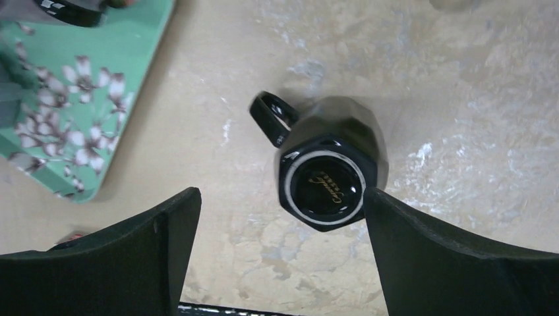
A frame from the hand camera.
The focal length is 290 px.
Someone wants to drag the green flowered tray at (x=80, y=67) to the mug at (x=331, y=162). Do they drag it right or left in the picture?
Right.
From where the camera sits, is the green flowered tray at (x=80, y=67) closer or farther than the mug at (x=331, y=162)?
Farther.
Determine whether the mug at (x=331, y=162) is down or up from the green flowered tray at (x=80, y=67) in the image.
Down.
